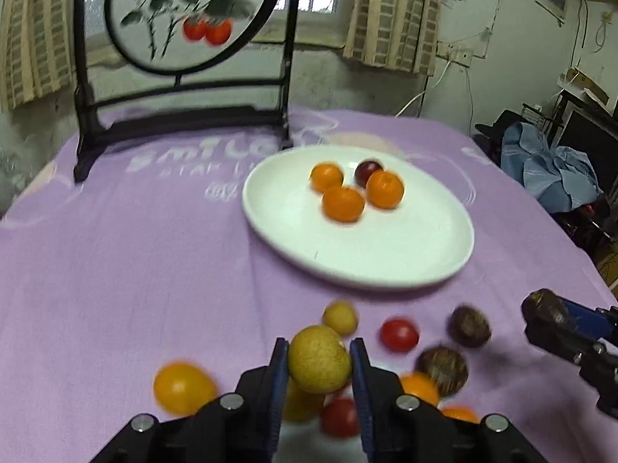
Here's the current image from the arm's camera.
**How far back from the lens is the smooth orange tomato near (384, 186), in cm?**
32 centimeters

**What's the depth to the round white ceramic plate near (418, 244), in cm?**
31 centimeters

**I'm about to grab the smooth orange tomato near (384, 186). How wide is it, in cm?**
4 centimeters

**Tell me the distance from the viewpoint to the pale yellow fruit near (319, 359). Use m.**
0.11 meters

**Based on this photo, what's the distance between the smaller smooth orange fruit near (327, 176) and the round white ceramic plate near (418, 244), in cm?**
13 centimeters

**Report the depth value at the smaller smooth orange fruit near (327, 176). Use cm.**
33 centimeters

